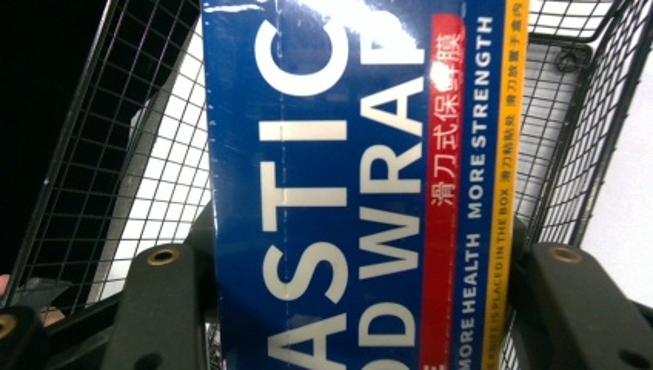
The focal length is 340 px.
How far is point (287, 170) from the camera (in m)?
0.064
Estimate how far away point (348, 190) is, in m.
0.064
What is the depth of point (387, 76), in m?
0.060
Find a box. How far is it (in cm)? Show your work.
Position in the image: (347, 178)
Edge pixels: (213, 185), (513, 185)
Span in pixels = 513 - 213 = 300 px
Physical span: about 5.8 cm
Distance = focal length * physical span / span in pixels = 340 * 5.8 / 300 = 6.6 cm
